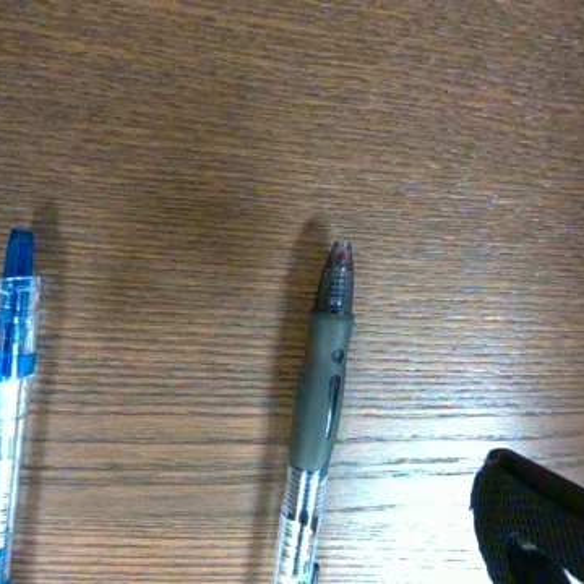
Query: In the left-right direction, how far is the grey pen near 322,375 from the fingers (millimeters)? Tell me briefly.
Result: Close to 23 mm right.
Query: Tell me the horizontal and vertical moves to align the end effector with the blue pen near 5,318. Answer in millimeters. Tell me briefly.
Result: 49 mm left and 16 mm up, then it's aligned.
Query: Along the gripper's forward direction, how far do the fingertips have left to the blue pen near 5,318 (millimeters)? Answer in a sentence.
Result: I'd say 31 mm.
